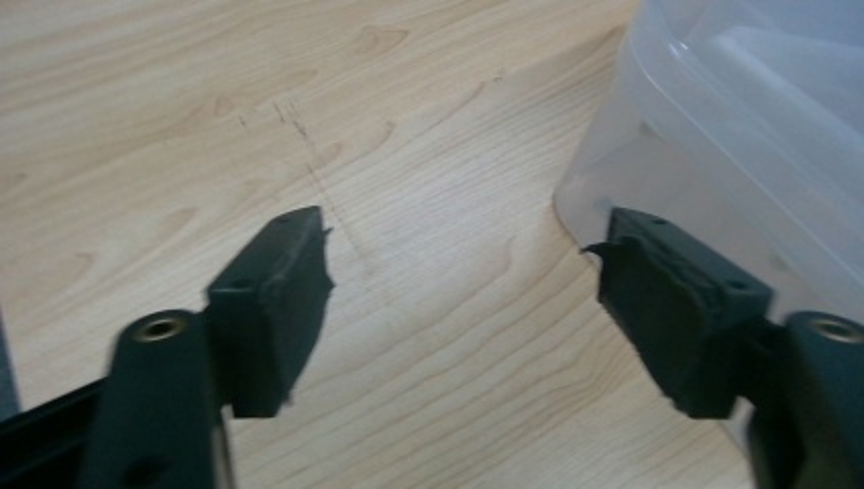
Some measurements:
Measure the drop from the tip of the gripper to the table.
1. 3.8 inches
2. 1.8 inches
1. 3.8 inches
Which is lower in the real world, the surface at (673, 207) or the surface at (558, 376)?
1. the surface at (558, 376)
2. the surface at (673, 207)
1. the surface at (558, 376)
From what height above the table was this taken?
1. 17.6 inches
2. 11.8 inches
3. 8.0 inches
3. 8.0 inches
